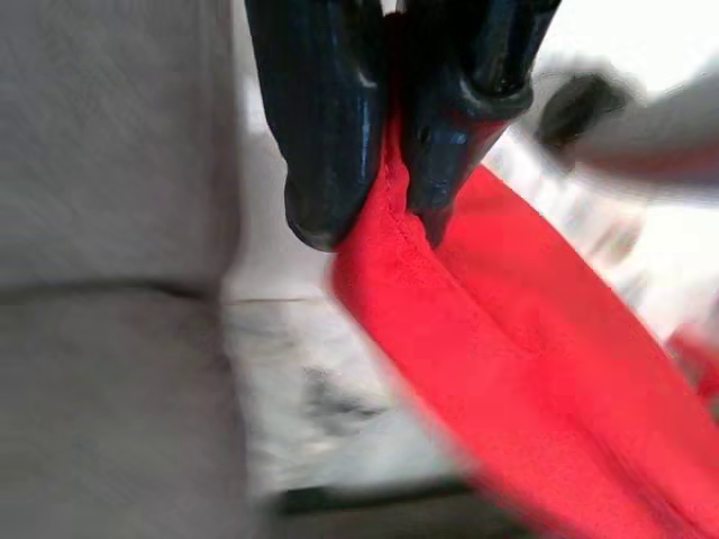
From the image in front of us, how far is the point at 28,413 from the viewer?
24.3cm

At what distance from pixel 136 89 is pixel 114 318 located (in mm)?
147

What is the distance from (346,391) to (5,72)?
80.5 cm

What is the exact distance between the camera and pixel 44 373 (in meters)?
0.253

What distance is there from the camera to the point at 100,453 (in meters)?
0.247

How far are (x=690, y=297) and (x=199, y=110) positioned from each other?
1180 millimetres

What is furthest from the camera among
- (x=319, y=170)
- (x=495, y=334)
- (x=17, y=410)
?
(x=17, y=410)

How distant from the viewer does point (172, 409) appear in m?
0.266

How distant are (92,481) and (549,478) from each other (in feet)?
0.822

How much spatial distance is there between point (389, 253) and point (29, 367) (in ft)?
0.899

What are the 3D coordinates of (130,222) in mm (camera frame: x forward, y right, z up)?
(306, -161, 32)

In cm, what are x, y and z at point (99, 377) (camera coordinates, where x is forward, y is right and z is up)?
(25.9, -15.5, -6.5)

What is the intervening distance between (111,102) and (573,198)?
0.820 metres

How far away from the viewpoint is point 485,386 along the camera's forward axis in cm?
9.2

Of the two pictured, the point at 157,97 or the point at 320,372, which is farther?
the point at 320,372

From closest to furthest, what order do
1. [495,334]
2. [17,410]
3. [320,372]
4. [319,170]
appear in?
[319,170] → [495,334] → [17,410] → [320,372]

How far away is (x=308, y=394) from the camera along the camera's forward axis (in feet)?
3.033

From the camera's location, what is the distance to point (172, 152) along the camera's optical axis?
308 mm

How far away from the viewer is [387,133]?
0.206ft

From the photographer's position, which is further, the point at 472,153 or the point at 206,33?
the point at 206,33

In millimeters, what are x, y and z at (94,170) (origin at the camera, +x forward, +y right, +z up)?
(281, -171, 63)

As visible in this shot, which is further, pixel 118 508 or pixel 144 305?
pixel 144 305

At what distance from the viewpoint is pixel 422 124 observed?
6.0 centimetres
